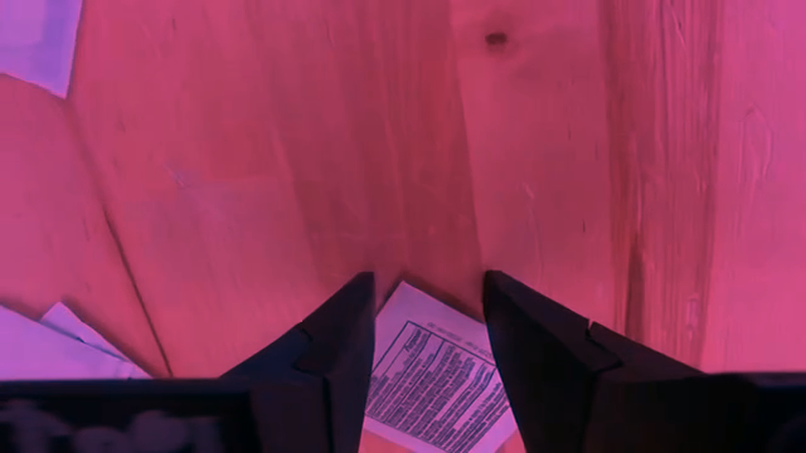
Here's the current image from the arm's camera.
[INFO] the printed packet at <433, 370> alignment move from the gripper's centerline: Left: 0.1 in, down: 0.8 in
